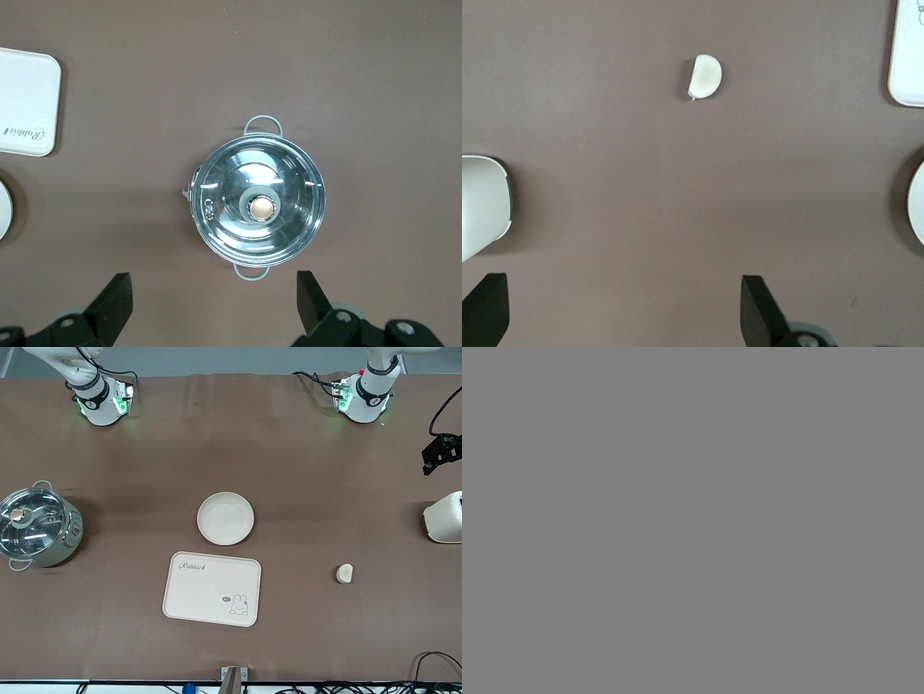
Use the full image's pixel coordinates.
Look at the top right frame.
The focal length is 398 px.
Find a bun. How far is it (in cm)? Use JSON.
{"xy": [705, 78], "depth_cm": 57.9}
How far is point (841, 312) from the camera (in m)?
0.63
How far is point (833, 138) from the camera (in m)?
0.61
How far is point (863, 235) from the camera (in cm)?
61.8
